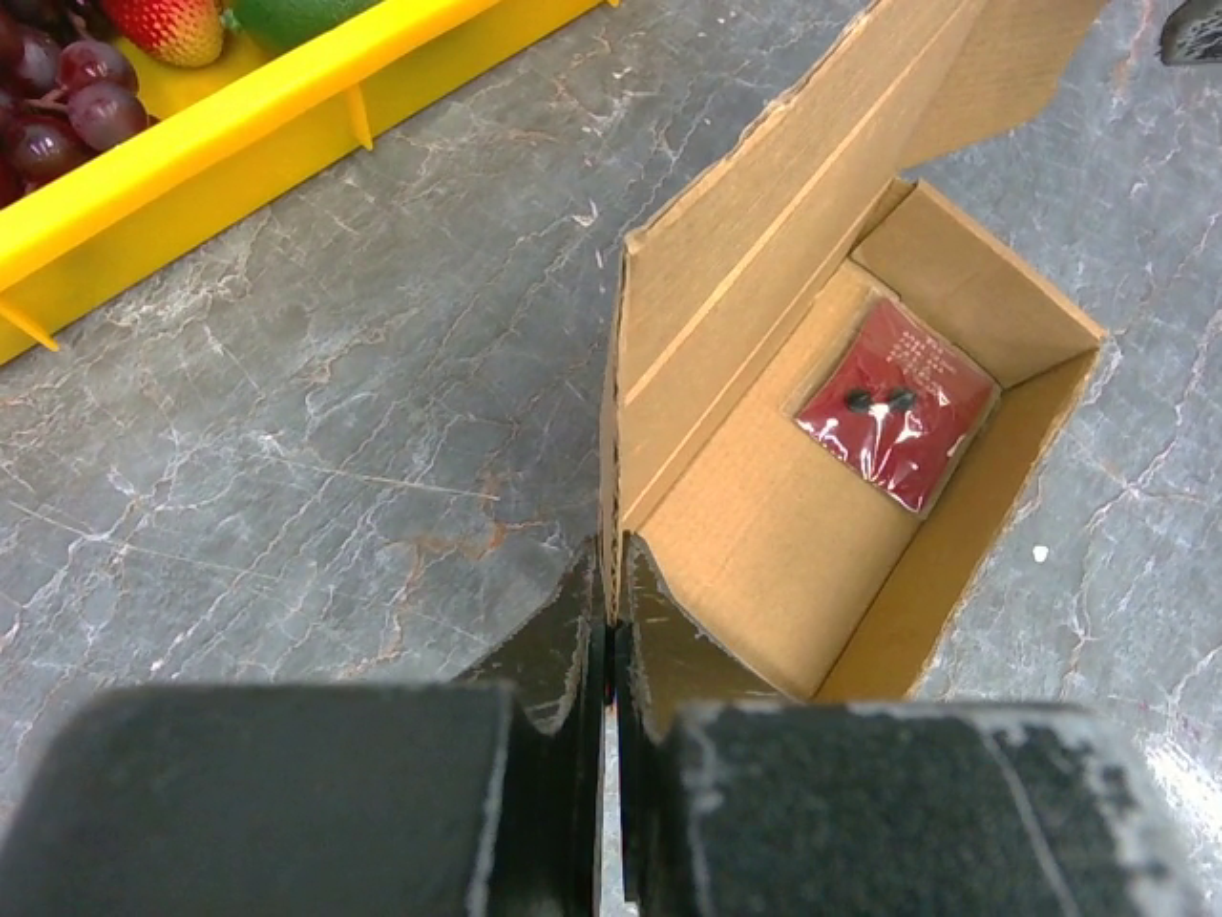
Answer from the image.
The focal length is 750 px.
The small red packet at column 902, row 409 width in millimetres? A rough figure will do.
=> 62 mm
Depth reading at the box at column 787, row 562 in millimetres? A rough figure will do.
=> 275 mm
